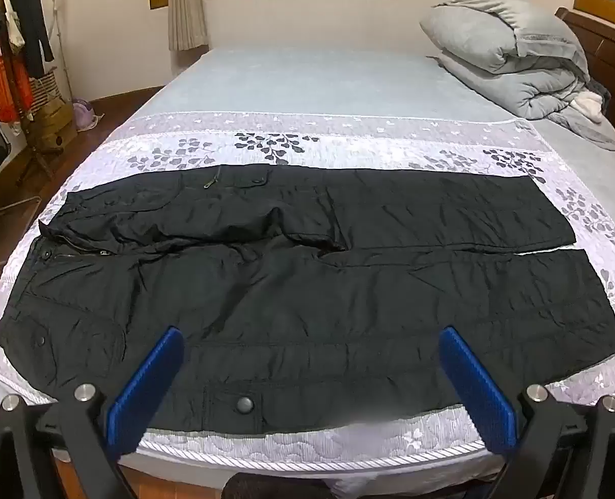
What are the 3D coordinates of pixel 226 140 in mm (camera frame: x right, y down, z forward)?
(-179, -238, 635)

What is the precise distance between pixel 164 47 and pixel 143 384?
95.87 inches

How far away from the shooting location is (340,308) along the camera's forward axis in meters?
0.333

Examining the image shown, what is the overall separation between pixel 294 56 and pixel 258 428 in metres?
1.406

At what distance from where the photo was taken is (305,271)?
355mm

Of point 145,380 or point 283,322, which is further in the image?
point 283,322

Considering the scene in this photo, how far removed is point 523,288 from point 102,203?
0.660 meters

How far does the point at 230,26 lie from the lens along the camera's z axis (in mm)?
1650

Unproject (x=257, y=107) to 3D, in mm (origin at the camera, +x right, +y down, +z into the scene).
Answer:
(-140, -396, 799)

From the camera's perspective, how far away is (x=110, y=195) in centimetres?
45.9

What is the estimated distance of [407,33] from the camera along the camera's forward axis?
5.424 ft

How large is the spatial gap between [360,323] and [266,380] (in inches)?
4.57

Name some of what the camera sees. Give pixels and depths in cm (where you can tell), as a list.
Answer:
- floral quilted cover (360, 138): 66.8 cm
- coat stand (6, 27)
- bundled grey duvet (506, 56): 80.0 cm
- wide bed (319, 82): 96.1 cm

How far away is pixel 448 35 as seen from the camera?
3.329ft

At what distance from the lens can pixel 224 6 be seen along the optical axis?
60.76 inches

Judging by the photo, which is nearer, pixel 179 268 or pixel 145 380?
pixel 145 380

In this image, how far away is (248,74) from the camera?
1028mm

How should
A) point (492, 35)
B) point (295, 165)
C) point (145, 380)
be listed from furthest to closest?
point (492, 35)
point (295, 165)
point (145, 380)
